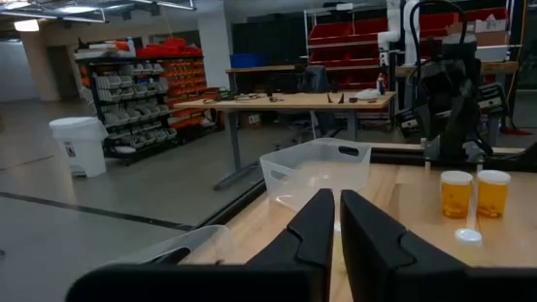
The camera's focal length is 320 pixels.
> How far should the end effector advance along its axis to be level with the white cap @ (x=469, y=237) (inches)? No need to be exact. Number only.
11
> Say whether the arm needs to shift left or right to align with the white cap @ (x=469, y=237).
right
